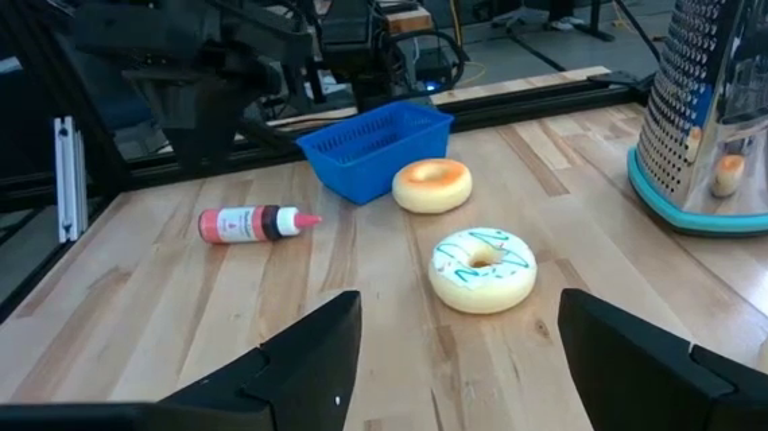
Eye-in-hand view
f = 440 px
Q1. Pulling a blind down over this picture from the top, which disappears first: the white-iced donut at (483, 261) or the plain glazed donut at (433, 183)? Answer in JSON.
A1. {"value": "the plain glazed donut"}

Q2. To get the pink-tipped bottle at (259, 222) out of the picture by the longest sideways route, do I slide it left or right? Answer in JSON.
A2. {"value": "right"}

Q3. To tow the pink-tipped bottle at (259, 222) toward the nearer side edge of the picture, do you pull it left? Answer in JSON.
A3. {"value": "yes"}

